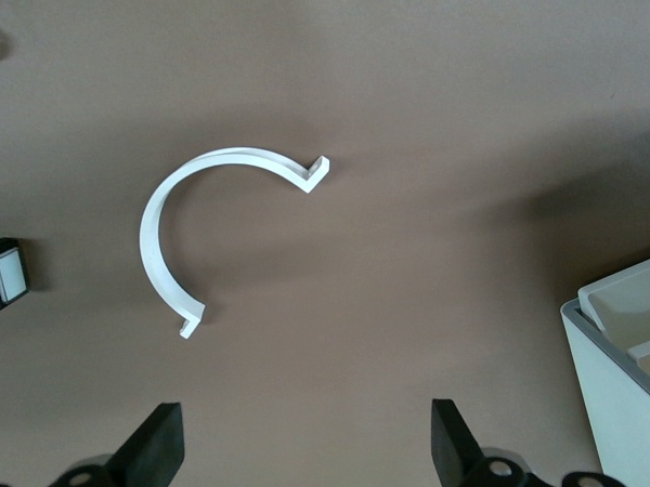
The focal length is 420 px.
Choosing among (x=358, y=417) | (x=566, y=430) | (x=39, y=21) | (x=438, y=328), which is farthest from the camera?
(x=566, y=430)

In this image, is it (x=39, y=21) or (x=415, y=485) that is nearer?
(x=39, y=21)

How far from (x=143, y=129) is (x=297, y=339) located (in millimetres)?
227

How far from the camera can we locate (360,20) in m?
0.299

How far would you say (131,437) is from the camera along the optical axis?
0.407ft

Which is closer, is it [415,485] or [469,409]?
[469,409]

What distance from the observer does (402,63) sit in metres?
0.312

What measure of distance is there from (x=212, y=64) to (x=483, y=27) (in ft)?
0.654

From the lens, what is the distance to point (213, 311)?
0.386 meters

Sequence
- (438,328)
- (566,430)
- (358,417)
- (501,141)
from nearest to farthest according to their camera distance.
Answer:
(501,141) → (438,328) → (358,417) → (566,430)

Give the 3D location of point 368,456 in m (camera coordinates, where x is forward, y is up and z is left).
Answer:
(0.480, -0.247, -0.051)

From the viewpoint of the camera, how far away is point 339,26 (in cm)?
29.9

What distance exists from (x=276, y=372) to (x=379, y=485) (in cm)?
21.7

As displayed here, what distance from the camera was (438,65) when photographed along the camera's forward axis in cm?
31.4

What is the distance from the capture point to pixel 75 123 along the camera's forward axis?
31.4 cm

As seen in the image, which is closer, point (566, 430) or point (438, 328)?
point (438, 328)

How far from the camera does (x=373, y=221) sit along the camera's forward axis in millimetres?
361

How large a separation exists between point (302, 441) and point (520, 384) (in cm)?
24.9

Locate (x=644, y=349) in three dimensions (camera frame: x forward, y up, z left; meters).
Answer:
(0.335, -0.087, -0.264)

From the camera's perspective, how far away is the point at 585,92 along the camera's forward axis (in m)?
0.329

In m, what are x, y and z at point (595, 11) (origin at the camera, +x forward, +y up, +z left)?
(0.306, 0.172, -0.200)

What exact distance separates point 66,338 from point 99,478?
0.338 m

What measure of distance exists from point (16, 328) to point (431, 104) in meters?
0.408
